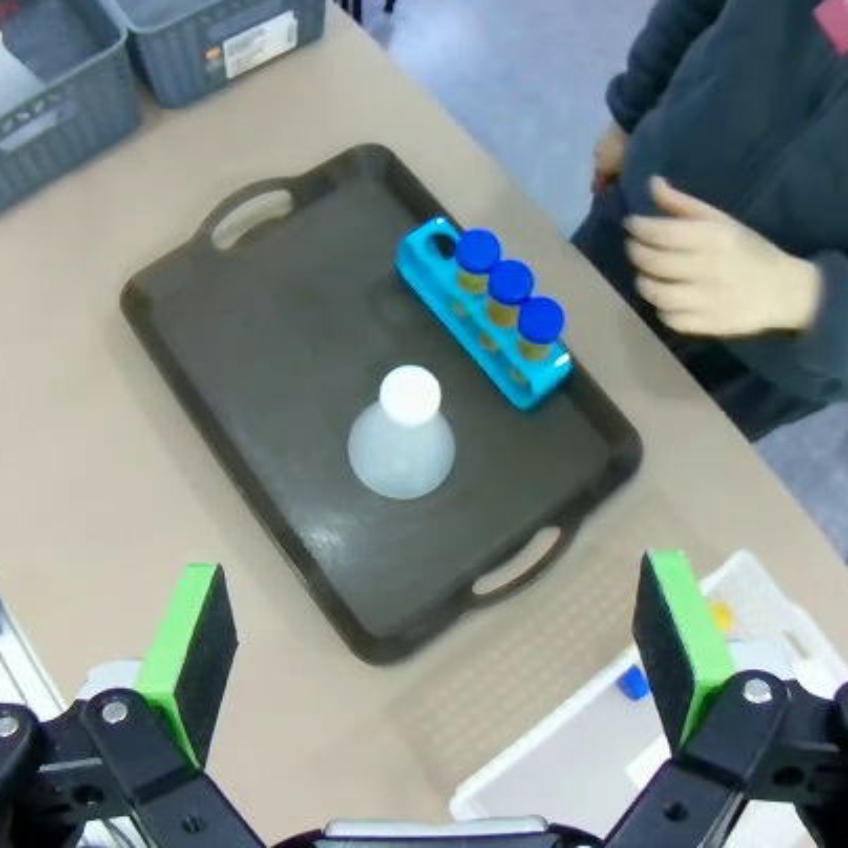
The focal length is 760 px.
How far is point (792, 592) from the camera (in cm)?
59.0
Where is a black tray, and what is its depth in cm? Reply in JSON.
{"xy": [276, 332], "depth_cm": 64.4}
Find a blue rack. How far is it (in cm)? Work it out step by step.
Location: (425, 259)
Opposite edges: (412, 231), (550, 389)
Apparent size = √((550 - 412)² + (389 - 231)²) = 210 px
Actual size ≈ 17.2 cm
Distance = focal length × actual size / apparent size = 760 × 17.2 / 210 = 62.2 cm
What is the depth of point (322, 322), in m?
0.651
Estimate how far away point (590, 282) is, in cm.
68.9
